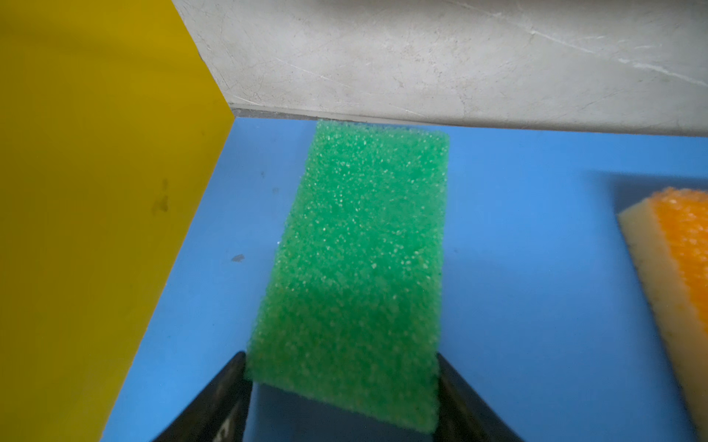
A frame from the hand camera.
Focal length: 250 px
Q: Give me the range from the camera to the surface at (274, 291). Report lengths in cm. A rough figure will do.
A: Depth: 10 cm.
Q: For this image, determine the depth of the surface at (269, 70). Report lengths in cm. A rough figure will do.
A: It's 36 cm away.
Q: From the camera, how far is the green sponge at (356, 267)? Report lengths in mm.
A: About 101 mm.
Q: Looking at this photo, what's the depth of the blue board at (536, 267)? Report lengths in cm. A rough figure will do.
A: Estimated at 11 cm.
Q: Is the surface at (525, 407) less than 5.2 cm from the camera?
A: no
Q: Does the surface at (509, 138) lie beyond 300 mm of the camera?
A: no
